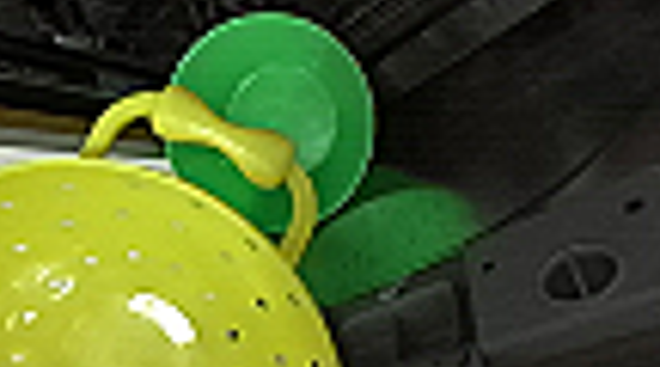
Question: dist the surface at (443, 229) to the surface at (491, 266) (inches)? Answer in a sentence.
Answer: That's roughly 7.2 in.

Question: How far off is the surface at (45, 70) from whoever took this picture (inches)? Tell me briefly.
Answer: Around 18.6 in.

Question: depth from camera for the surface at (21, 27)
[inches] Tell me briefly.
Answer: 16.8 in, roughly.

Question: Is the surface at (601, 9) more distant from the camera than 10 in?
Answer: yes

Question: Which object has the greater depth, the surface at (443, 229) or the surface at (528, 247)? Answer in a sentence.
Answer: My answer is the surface at (443, 229).

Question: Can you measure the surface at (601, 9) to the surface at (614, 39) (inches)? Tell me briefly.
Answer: ~1.2 in

